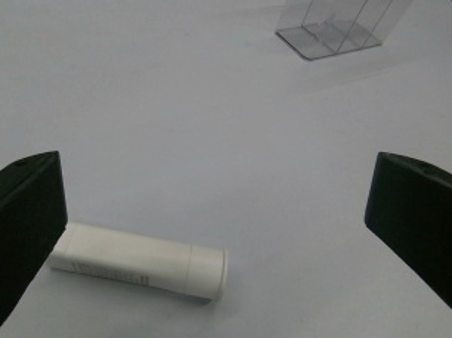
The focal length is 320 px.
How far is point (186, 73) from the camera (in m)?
0.285
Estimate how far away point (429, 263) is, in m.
0.078
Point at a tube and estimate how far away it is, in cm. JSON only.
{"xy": [141, 263], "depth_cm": 15.3}
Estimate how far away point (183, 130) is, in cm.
24.1
